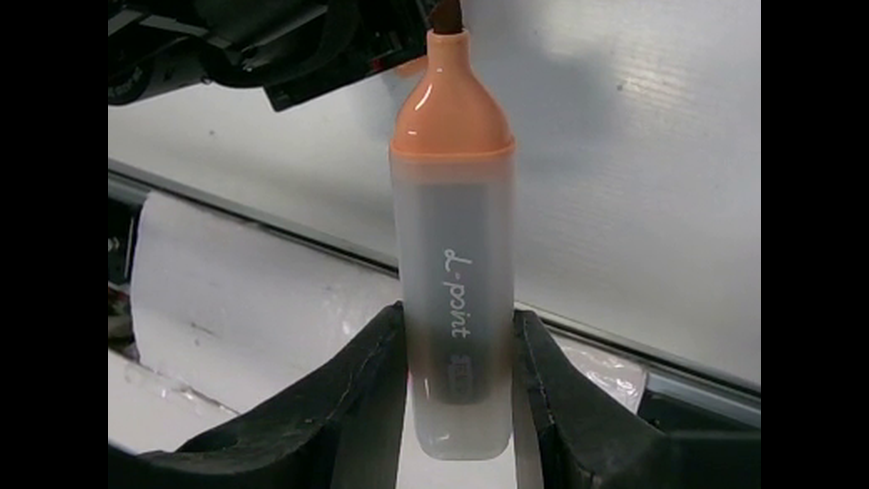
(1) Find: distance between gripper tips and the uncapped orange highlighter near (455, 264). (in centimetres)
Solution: 2.8
